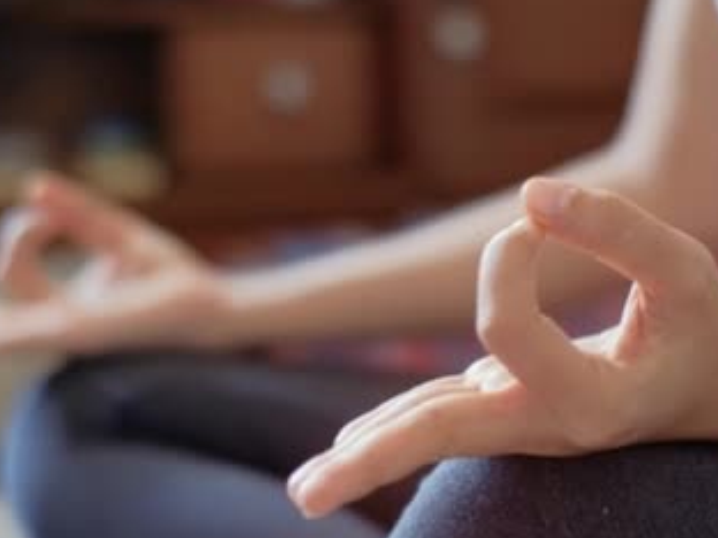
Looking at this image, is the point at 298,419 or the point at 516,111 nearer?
the point at 298,419

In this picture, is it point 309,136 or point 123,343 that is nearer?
point 123,343

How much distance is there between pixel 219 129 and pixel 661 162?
3.85 feet

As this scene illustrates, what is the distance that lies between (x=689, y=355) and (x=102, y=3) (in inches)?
64.6

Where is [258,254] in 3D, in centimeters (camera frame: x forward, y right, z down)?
(199, -10, -1)

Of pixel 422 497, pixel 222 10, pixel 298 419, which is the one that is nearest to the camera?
pixel 422 497

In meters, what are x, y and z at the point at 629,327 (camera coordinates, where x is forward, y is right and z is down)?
(0.62, 0.08, 0.02)

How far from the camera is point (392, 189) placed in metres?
2.22

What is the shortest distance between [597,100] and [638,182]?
1231 millimetres

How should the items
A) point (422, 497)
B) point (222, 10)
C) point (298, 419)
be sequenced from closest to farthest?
point (422, 497) < point (298, 419) < point (222, 10)

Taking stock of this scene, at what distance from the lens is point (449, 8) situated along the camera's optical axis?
7.28 ft

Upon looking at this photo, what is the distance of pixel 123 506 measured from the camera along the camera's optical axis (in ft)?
3.21

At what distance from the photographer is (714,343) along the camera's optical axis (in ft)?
2.02

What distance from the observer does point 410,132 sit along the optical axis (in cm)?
225

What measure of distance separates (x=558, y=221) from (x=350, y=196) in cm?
163

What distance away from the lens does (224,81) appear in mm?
2195

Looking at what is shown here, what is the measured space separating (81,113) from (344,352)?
91 cm

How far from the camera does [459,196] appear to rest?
224 cm

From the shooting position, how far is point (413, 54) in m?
2.23

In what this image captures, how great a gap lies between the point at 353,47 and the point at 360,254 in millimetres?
1135

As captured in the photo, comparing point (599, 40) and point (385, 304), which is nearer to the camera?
point (385, 304)

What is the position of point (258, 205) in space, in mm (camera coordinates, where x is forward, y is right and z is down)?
(2182, -105, -66)

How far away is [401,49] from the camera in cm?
225
